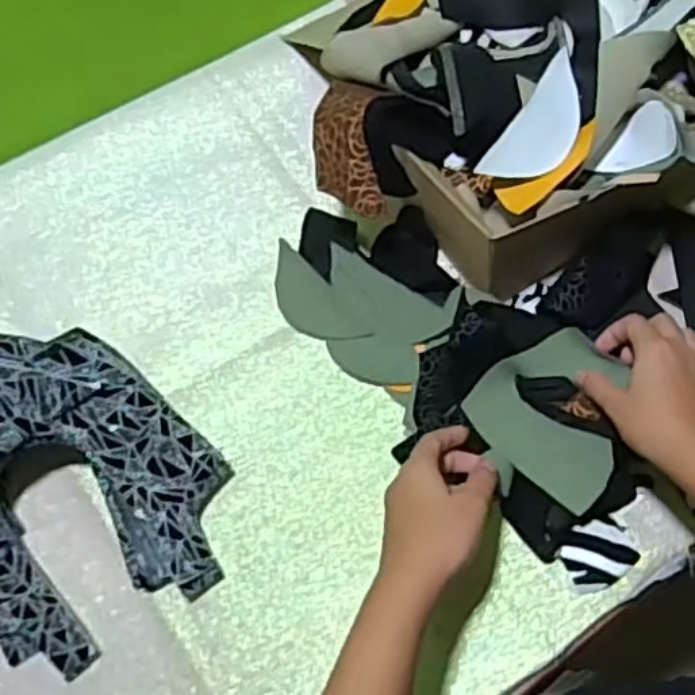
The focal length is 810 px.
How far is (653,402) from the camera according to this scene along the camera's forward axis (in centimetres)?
48.7

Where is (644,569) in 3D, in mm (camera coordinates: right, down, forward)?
(209, 158, 545)

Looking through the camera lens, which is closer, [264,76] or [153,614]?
[153,614]

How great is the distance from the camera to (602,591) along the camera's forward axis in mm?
545

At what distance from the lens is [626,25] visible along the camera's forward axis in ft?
1.875

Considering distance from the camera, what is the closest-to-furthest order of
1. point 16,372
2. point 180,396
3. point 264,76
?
1. point 16,372
2. point 180,396
3. point 264,76

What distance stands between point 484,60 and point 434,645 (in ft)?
1.350

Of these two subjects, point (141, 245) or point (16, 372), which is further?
point (141, 245)

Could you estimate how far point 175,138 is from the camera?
0.760m

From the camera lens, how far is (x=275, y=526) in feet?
1.998

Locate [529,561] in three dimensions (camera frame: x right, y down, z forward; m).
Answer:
(0.131, 0.153, 0.568)

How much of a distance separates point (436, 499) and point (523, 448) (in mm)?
107

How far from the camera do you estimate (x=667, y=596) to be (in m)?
1.059

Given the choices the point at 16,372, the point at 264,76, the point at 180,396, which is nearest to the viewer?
the point at 16,372

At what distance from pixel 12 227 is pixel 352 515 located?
1.255ft

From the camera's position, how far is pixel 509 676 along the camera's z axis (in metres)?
0.542

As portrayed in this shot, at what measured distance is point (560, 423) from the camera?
1.817ft

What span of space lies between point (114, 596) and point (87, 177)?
1.168 feet

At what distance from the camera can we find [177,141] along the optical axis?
2.491 ft

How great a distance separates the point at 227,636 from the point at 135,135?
43.3 cm

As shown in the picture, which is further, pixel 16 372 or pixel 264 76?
pixel 264 76

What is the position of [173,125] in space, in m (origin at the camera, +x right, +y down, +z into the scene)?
(-0.144, -0.197, 0.765)
